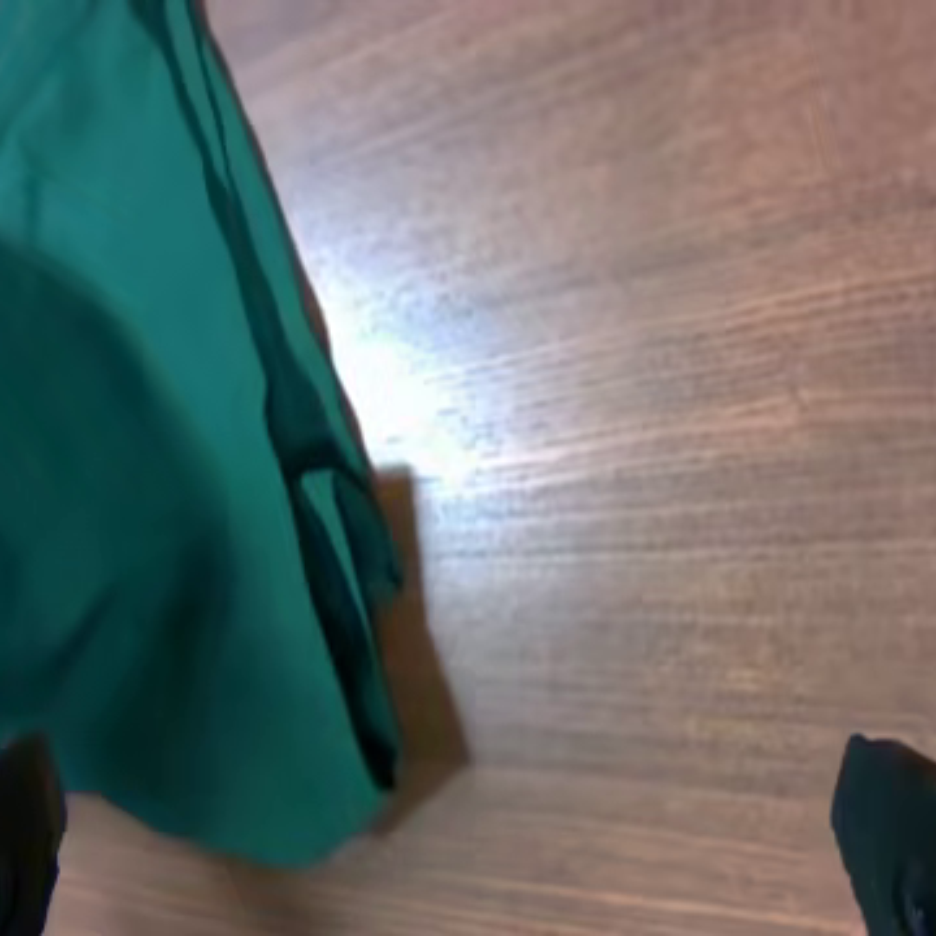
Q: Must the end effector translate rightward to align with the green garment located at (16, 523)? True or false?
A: false
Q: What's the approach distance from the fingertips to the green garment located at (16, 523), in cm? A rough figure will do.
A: approx. 22 cm
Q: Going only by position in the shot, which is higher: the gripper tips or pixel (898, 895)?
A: the gripper tips
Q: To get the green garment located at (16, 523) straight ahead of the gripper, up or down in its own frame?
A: down
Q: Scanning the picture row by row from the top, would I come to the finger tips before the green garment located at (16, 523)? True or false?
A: false
